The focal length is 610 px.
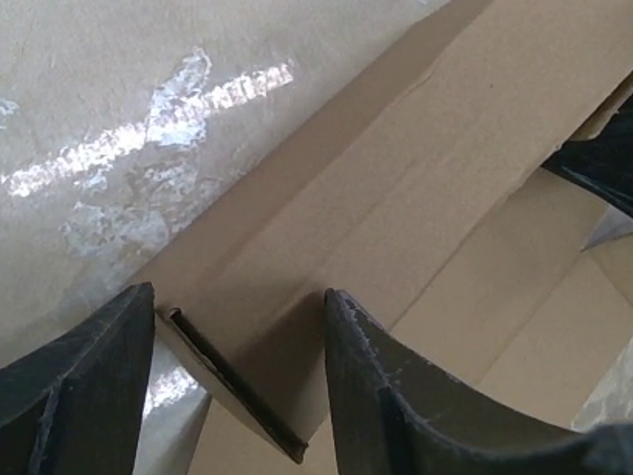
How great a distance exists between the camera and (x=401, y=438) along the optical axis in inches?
2.82

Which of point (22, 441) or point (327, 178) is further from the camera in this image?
point (327, 178)

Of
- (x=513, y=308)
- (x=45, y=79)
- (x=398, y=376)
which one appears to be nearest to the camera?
(x=398, y=376)

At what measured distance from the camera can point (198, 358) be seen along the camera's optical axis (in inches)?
5.67

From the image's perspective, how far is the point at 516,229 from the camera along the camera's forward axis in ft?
0.963

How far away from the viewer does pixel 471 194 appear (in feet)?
0.553

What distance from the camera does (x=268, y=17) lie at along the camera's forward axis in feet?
0.789

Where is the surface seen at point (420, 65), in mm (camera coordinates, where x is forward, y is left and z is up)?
(168, -29, 48)

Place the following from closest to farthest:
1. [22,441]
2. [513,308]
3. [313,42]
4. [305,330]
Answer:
[22,441], [305,330], [313,42], [513,308]

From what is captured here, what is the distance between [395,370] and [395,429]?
2.1 centimetres

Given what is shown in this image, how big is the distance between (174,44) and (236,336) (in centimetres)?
13.2

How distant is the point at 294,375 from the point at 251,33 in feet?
0.483

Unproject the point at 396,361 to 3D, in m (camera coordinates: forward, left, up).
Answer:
(0.099, -0.013, -0.020)

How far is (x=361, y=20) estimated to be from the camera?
25.9 cm

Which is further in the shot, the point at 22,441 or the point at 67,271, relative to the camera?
the point at 67,271

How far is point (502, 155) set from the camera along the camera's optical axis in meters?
0.172

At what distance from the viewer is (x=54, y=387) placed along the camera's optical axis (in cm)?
8.3

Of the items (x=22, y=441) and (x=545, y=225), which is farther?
(x=545, y=225)

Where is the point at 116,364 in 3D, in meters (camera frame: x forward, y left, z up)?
(0.108, 0.036, -0.023)

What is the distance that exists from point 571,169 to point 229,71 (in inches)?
5.22

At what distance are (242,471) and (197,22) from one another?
17.4 centimetres

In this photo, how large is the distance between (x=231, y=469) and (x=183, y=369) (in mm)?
43

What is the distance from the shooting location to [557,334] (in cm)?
30.4
